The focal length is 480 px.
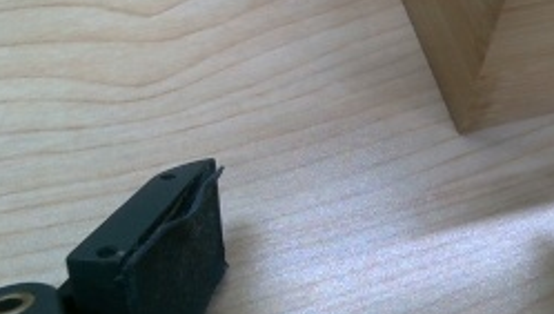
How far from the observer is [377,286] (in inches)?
3.85

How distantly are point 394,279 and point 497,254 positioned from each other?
23mm

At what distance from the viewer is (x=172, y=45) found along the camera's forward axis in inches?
5.45

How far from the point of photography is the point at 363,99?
0.398 feet

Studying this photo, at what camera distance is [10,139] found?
0.425 feet

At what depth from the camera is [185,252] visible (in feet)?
0.25

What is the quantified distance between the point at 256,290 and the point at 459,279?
4.3cm

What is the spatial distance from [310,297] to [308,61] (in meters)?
0.06

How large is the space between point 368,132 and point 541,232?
4.6 centimetres

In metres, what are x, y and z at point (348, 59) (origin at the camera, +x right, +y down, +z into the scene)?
(0.019, -0.026, 0.129)

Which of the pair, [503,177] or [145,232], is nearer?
[145,232]

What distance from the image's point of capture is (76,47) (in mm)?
142

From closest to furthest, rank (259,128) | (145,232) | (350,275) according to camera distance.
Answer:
(145,232)
(350,275)
(259,128)

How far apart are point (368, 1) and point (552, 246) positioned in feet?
0.27

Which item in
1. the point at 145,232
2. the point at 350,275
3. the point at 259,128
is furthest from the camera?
the point at 259,128

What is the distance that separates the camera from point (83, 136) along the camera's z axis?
0.417 ft

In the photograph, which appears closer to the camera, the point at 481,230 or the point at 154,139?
the point at 481,230

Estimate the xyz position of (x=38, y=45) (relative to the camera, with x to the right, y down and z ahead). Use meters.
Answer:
(-0.063, -0.030, 0.144)

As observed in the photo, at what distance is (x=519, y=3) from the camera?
2.93 inches

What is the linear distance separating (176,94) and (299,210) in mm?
46

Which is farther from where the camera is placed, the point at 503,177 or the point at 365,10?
the point at 365,10

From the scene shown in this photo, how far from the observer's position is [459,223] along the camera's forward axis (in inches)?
3.99

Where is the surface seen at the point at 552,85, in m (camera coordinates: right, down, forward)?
(0.062, -0.016, 0.101)
